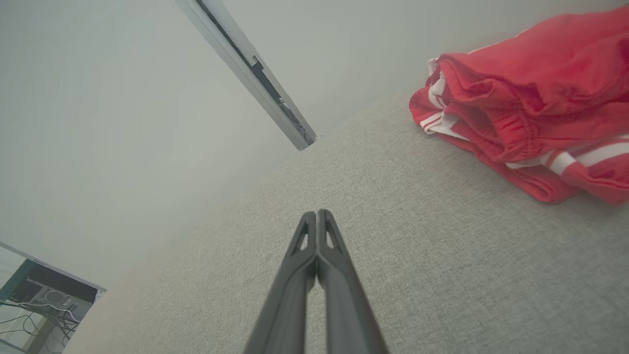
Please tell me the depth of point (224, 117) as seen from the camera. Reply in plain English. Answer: The depth of point (224, 117) is 0.63 metres.
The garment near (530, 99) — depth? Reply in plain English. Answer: The distance from the camera to the garment near (530, 99) is 0.14 metres.
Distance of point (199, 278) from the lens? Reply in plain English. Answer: Point (199, 278) appears at a camera distance of 0.32 metres.
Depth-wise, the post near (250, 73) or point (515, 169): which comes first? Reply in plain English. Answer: Measured from the camera, the closer of the post near (250, 73) and point (515, 169) is point (515, 169).
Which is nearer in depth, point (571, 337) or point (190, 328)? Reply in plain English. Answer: Comparing point (571, 337) with point (190, 328), the nearer to the camera is point (571, 337).
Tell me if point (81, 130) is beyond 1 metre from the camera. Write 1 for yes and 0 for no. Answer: 0
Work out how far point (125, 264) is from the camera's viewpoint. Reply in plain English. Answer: The estimated depth of point (125, 264) from the camera is 0.85 metres.
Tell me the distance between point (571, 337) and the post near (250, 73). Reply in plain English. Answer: The actual distance between point (571, 337) and the post near (250, 73) is close to 0.64 metres.
